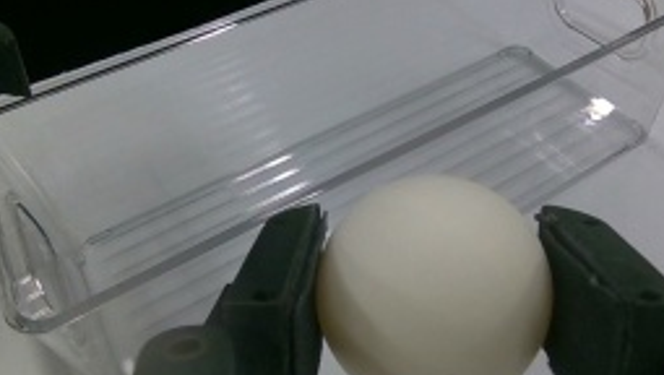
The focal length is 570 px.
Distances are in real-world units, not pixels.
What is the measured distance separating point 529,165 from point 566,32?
10.6 centimetres

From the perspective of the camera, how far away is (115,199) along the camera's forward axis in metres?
0.25

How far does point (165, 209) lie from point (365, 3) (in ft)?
0.42

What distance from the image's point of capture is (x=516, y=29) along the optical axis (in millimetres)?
308

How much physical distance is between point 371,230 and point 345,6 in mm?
176

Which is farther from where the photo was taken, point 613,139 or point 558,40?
point 558,40

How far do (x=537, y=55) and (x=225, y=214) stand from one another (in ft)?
0.61

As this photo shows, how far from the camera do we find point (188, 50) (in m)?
0.22

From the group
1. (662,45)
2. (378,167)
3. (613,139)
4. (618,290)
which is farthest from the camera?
(613,139)

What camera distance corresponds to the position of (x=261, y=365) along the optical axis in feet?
0.24

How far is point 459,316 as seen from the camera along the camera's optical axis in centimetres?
8.1

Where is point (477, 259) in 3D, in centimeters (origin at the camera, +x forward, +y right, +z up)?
(8.3, 2.2, -1.1)

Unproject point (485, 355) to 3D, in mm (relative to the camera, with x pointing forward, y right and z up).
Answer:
(81, 23, -25)

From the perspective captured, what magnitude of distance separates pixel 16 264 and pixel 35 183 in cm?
6.5

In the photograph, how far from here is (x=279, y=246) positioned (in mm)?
90

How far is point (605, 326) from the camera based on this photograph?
0.07m

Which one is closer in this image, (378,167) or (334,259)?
(334,259)

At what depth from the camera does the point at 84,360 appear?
15.8 centimetres

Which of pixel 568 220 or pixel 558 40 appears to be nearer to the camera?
pixel 568 220

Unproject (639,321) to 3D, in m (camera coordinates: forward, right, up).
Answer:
(0.067, 0.038, -0.017)

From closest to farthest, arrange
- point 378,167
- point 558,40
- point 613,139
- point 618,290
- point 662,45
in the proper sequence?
point 618,290, point 378,167, point 662,45, point 613,139, point 558,40

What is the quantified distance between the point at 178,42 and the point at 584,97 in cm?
15.1

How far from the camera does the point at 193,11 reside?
0.83 m
